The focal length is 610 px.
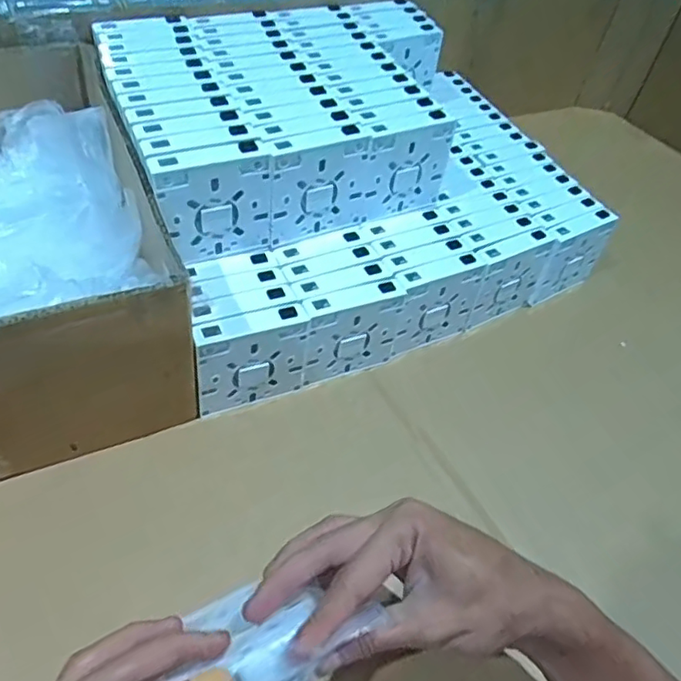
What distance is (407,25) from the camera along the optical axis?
62.3cm

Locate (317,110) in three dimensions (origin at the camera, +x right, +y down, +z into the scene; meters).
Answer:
(-0.019, -0.186, 0.484)

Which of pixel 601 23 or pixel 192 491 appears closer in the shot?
pixel 192 491

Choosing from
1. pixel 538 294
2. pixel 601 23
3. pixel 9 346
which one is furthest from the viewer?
pixel 601 23

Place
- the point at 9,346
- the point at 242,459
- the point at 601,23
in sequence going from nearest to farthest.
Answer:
the point at 9,346, the point at 242,459, the point at 601,23

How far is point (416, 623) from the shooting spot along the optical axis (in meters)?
0.301

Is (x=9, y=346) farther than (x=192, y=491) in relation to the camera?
No

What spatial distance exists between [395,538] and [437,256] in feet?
0.909

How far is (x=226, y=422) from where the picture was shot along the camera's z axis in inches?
19.11

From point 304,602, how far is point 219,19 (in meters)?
0.519

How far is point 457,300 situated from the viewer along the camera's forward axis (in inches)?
21.42

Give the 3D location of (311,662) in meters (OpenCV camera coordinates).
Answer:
(-0.014, 0.151, 0.289)

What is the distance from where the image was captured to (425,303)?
0.518m

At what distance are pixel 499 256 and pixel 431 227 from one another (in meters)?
0.067

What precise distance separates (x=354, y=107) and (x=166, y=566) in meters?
0.384

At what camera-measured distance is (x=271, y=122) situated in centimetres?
46.3

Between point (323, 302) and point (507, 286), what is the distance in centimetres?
20.3

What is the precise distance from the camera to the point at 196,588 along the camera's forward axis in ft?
1.431

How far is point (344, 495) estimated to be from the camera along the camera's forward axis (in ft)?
1.539

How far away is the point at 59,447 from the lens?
0.431 m

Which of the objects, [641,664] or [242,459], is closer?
[641,664]

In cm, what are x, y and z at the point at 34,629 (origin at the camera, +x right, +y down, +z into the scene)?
(-19.1, 18.1, 38.5)

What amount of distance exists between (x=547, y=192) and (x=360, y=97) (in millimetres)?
220
